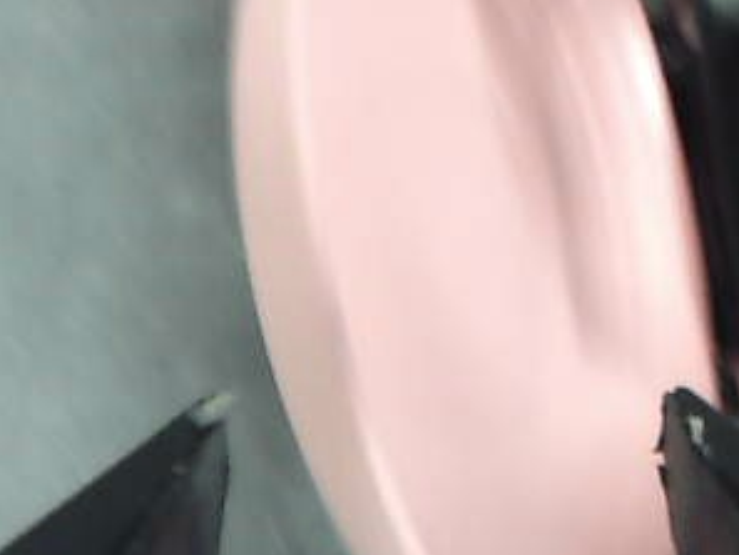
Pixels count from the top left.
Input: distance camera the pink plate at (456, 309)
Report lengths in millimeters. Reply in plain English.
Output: The depth of the pink plate at (456, 309) is 249 millimeters.
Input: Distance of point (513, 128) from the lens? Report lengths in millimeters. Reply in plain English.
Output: From the lens, point (513, 128) is about 278 millimeters away.
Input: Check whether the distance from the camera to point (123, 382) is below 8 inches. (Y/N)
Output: N
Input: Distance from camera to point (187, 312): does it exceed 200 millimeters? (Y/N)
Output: Y
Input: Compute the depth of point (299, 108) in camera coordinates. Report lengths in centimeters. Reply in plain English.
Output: The camera is separated from point (299, 108) by 16.5 centimeters.
